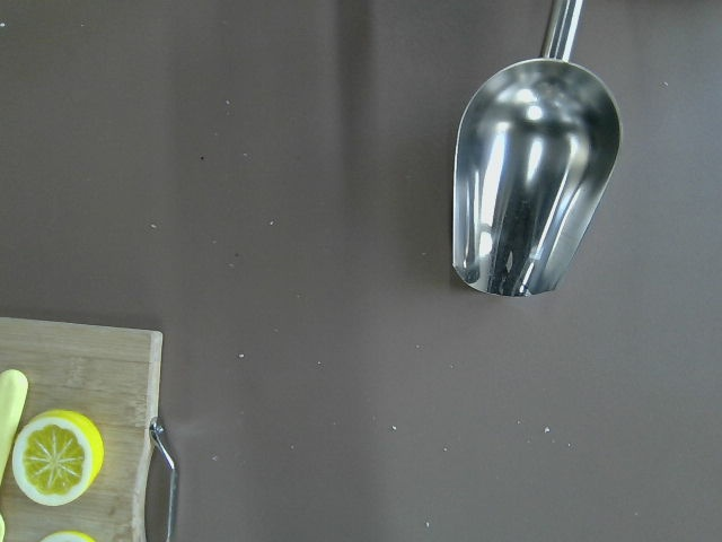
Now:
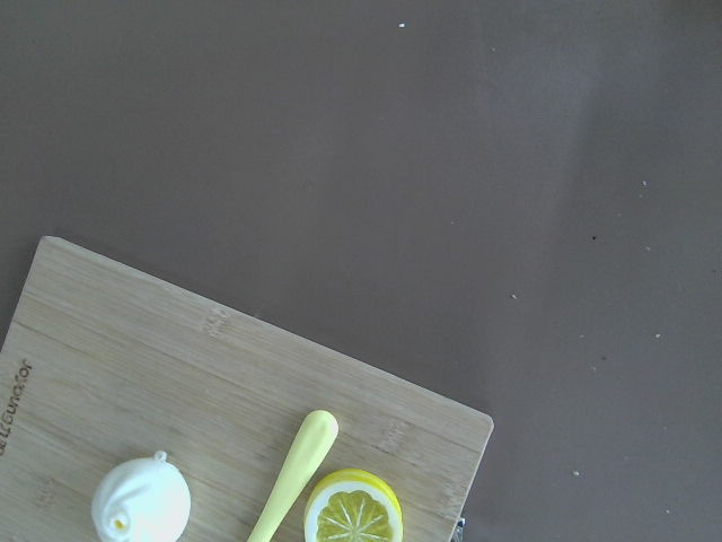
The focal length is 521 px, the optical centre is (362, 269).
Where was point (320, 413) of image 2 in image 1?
[7, 373]
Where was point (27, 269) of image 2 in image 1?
out of view
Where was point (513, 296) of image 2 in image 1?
[153, 225]
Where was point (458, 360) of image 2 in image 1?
[124, 293]
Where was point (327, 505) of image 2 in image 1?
[27, 446]
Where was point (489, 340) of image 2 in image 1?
[143, 268]
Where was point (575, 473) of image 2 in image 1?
[241, 356]
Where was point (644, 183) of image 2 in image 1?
[228, 102]
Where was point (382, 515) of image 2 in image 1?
[72, 438]
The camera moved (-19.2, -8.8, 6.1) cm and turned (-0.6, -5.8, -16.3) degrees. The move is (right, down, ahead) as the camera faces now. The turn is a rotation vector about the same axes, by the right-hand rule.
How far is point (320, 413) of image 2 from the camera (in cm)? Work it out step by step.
Same point in image 1: (7, 373)
Lens distortion: small
Without the rotation = (7, 373) rotated by (0.6, 5.8, 16.3) degrees = (66, 271)
Shift in x = 66 - 320 = -254 px
Pixels from centre = 66 - 362 = -296 px
Depth = (focal length * move right - pixels from centre * move ahead) / shift = (521 * (-19.2) - (-296) * 6.1) / (-254) = (-10003.2 - (-1805.6)) / (-254) = -8197.6 / (-254) = 32.3 cm
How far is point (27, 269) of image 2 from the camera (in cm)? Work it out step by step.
Same point in image 1: out of view, so can't triangulate
Depth: about 38.3 cm
